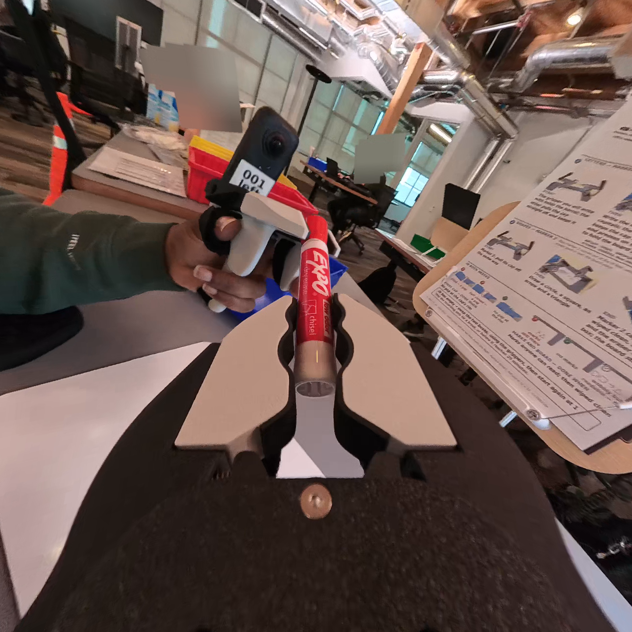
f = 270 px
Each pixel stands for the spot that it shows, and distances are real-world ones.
Q: What distance separates pixel (417, 336) from pixel (629, 617)?
A: 227.1 cm.
Q: What distance separates pixel (78, 280) from pixel (130, 18)?
A: 705.1 cm.
Q: What distance separates pixel (19, 371) from pixel (629, 317)?
A: 64.3 cm.
Q: Looking at this photo, what's the depth of pixel (528, 174)?
A: 415.1 cm.
